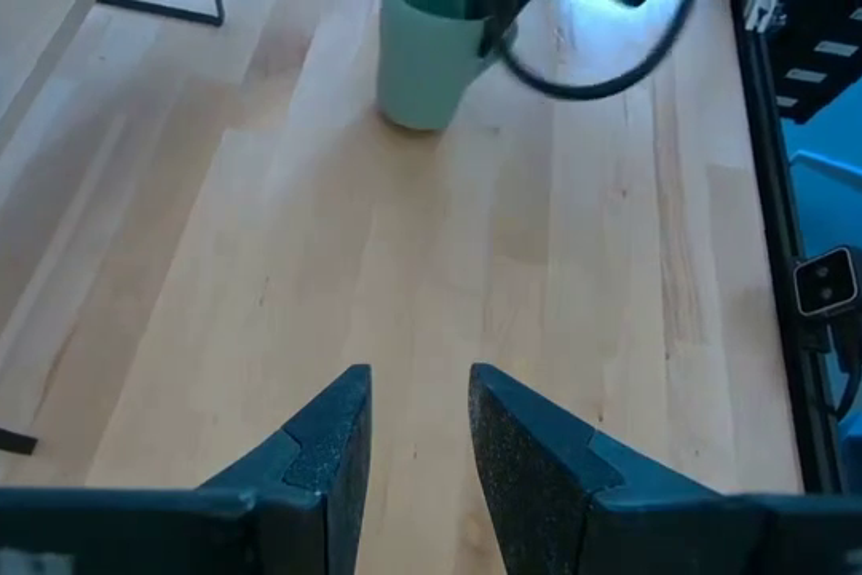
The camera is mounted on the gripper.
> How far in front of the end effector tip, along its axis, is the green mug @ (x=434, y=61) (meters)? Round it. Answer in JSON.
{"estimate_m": 0.32}
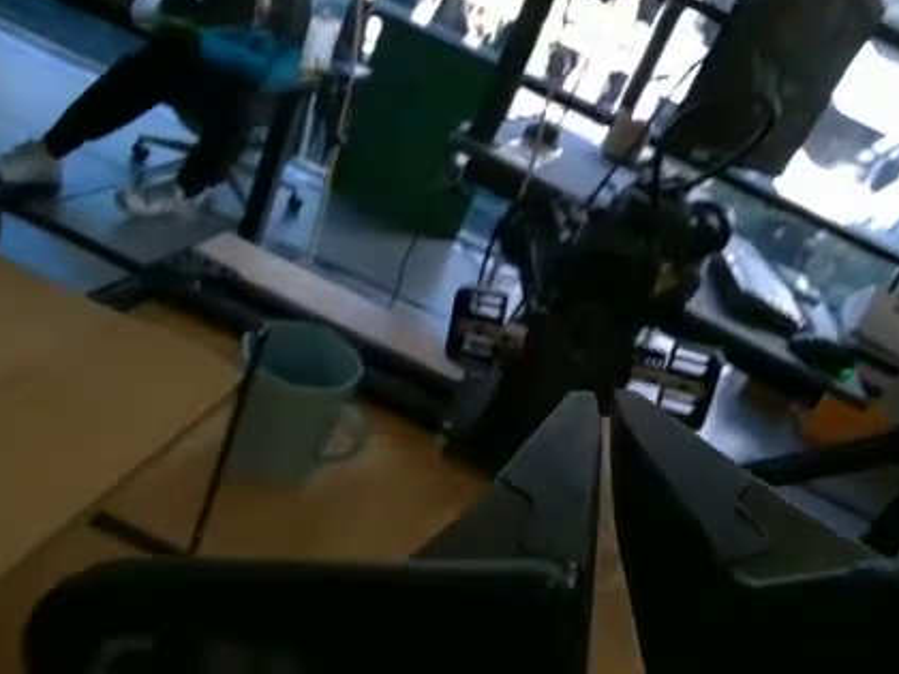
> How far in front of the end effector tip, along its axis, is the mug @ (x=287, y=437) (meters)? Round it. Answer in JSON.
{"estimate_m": 0.33}
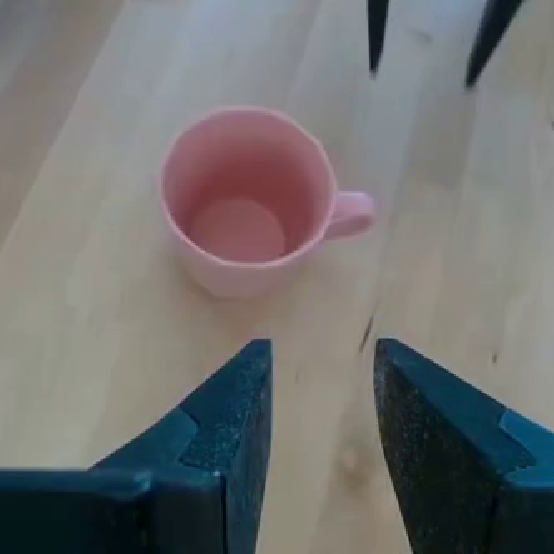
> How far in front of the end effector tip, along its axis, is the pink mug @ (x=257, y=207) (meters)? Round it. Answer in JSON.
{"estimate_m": 0.25}
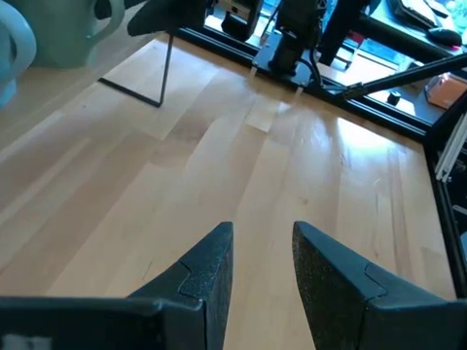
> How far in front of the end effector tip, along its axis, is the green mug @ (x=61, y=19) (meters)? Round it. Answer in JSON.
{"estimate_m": 0.18}
